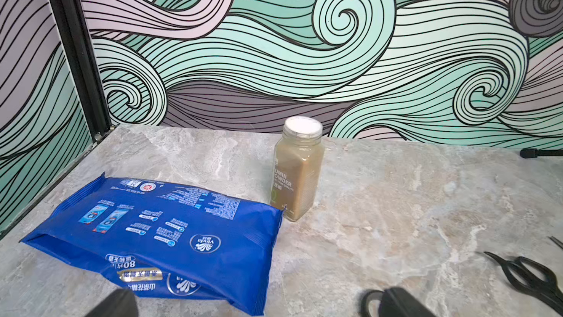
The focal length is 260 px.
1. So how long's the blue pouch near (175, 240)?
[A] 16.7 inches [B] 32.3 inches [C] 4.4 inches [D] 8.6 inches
[D] 8.6 inches
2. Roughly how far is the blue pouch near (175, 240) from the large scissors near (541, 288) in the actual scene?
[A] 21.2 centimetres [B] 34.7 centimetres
[B] 34.7 centimetres
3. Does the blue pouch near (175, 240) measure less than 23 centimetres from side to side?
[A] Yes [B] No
[A] Yes
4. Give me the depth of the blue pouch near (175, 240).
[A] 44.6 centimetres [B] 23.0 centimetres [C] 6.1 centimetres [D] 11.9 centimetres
[B] 23.0 centimetres
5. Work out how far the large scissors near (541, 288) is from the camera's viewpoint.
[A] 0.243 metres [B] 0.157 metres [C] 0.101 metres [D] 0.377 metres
[A] 0.243 metres
